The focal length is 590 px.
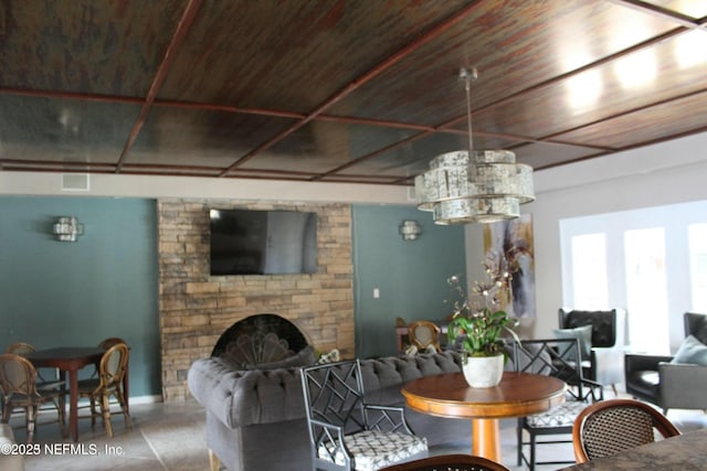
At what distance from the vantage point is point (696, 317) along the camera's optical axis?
18.2 feet

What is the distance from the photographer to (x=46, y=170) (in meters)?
6.34

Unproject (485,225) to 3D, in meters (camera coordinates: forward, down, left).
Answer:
(8.66, -0.15, -1.94)

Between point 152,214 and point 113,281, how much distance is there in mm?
914

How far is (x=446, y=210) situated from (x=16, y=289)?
5.17 metres

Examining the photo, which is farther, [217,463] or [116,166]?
[116,166]

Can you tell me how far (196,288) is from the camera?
23.6 ft

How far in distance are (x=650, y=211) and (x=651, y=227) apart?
0.62 ft

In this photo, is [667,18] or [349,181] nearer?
[667,18]

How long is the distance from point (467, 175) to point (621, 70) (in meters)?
1.27

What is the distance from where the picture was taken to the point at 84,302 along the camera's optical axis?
266 inches

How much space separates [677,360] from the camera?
5.11m

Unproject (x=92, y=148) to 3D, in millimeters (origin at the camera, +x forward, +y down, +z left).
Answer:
(5430, -805, 2409)

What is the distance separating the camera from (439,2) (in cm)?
273

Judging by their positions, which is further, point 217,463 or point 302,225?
point 302,225

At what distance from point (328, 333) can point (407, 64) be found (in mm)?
5110

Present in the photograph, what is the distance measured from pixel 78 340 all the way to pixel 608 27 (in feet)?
20.3

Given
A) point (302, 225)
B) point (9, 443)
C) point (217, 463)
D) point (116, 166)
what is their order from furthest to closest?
point (302, 225) > point (116, 166) > point (217, 463) > point (9, 443)

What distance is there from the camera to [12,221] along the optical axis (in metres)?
6.51

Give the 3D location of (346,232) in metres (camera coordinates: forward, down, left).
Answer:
(8.21, -0.05, 0.10)

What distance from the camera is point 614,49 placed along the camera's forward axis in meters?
3.38

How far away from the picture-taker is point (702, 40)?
3305 millimetres

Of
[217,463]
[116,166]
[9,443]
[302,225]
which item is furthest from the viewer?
[302,225]
